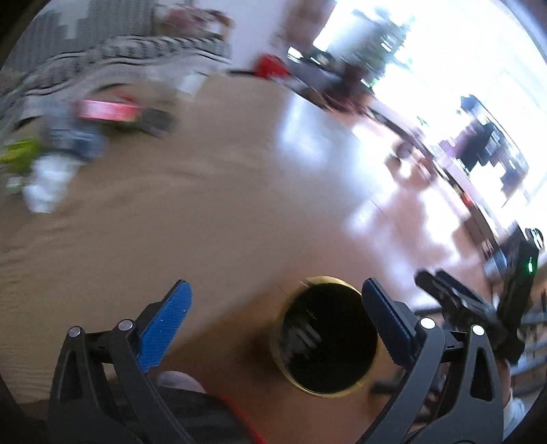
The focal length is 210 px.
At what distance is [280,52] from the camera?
1.880 metres

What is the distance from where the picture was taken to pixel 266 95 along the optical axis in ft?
1.504

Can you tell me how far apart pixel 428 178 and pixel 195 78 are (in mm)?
2548

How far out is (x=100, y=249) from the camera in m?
0.136

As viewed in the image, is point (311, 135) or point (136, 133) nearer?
point (136, 133)

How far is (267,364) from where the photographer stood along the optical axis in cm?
13.2

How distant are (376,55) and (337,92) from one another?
30.21 inches

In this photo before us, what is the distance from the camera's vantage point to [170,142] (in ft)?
0.800

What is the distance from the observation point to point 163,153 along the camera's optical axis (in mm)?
229

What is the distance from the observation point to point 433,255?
1.096 meters

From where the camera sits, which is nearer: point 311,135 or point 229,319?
point 229,319

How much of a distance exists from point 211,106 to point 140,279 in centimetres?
32.7

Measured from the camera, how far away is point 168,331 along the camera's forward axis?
0.253 feet

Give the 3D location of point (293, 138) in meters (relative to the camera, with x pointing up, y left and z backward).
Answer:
(0.144, -0.033, -0.345)

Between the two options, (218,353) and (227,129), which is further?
(227,129)

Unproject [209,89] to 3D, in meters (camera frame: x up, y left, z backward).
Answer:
(0.299, 0.147, -0.394)

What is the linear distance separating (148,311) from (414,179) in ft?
7.391
